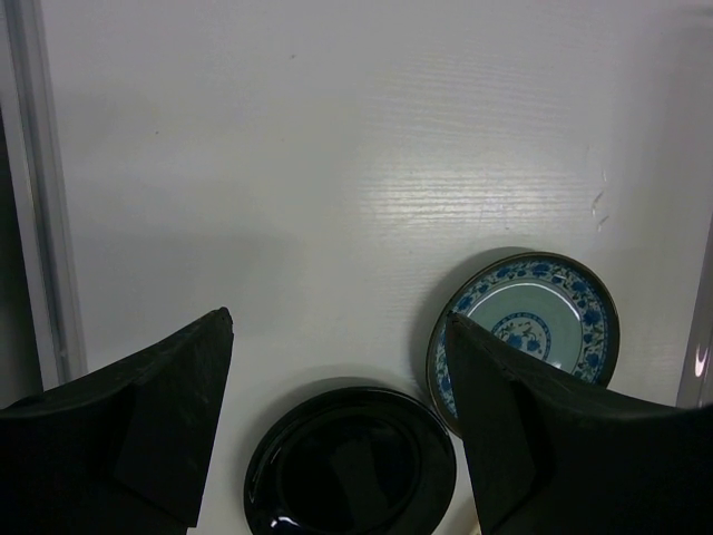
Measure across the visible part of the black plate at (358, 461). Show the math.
Real size ≈ 14.3 cm
Opposite edges: (251, 460), (455, 460)
Apparent size = 455 - 251 = 204 px
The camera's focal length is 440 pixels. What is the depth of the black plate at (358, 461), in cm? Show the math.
Depth = focal length · real size / apparent size = 440 · 14.3 / 204 = 30.8 cm
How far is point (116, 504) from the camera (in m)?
0.076
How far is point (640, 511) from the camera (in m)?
0.054
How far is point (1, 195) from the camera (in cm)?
24.3
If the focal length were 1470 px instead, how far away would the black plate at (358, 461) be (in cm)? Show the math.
Depth = focal length · real size / apparent size = 1470 · 14.3 / 204 = 103.0 cm
